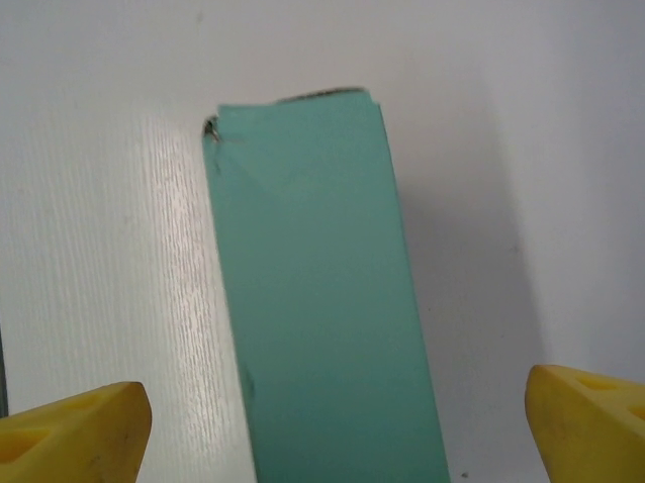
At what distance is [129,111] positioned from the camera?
0.204 meters

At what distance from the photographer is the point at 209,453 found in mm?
186

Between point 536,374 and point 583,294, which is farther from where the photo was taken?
point 583,294

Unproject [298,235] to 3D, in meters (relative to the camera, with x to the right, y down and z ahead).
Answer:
(-0.005, -0.001, 0.084)

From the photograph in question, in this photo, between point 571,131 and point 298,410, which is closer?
point 298,410

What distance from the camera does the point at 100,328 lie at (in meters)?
0.196

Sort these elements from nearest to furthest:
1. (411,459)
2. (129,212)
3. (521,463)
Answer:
(411,459)
(521,463)
(129,212)

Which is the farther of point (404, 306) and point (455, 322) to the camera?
point (455, 322)

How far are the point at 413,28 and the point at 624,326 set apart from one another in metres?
0.170

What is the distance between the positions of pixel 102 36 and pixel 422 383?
233mm

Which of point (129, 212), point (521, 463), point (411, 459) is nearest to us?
point (411, 459)

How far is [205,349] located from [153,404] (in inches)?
1.49

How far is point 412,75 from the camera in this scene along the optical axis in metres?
0.192

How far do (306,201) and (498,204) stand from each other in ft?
0.431

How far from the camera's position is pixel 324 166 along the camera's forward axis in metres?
0.085

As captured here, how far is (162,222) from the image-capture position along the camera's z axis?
0.197 metres

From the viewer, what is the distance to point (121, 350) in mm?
194

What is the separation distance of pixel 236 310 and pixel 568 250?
0.533ft

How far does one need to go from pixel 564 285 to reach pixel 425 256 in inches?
2.52

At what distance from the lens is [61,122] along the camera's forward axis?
20.7cm

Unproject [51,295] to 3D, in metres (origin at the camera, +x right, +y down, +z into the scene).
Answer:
(-0.139, 0.028, 0.201)

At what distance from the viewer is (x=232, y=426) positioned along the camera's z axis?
18.6 cm

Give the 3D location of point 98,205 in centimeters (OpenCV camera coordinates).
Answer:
(-11.5, -1.8, 20.1)
